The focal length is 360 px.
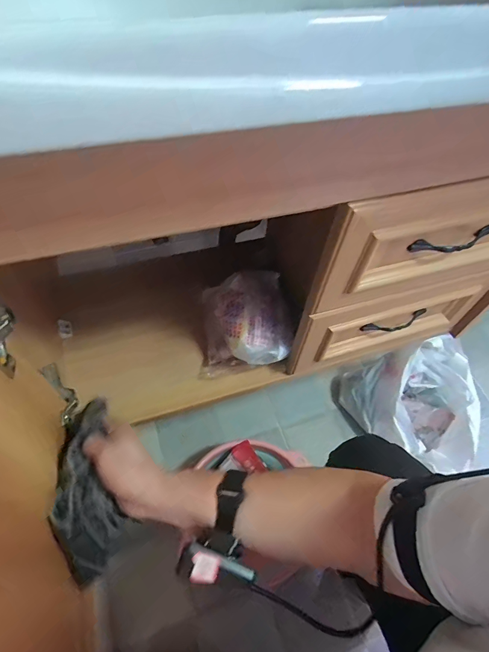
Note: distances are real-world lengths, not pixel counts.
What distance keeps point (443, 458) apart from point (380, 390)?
19.4 centimetres

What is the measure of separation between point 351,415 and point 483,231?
1.976 ft

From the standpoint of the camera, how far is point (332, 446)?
0.928m

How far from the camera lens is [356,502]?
0.351 meters

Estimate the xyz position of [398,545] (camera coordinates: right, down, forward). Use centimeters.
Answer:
(12.4, 17.6, 29.4)

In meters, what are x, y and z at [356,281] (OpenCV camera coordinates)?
(0.140, -0.056, 0.456)

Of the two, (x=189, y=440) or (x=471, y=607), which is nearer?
(x=471, y=607)

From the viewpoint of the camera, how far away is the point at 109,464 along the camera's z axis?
384mm

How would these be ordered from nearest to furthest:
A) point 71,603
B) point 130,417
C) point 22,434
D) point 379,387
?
point 22,434, point 71,603, point 130,417, point 379,387

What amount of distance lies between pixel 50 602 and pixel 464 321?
2.660 feet

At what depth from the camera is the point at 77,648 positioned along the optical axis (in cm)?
38.0

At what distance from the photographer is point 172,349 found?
27.22 inches

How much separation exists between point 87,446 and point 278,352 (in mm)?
300

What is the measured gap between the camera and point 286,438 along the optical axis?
3.031 ft

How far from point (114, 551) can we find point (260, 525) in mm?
517

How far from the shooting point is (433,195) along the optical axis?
1.231 feet

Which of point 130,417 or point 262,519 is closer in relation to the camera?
point 262,519

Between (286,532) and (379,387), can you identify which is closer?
(286,532)

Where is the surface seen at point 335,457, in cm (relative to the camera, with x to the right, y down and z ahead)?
(13.3, 19.3, 53.5)

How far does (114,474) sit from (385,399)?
69.7 cm

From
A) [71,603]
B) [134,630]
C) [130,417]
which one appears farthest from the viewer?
[134,630]

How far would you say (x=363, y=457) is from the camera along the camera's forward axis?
521mm

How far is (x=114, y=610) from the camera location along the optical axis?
27.53 inches
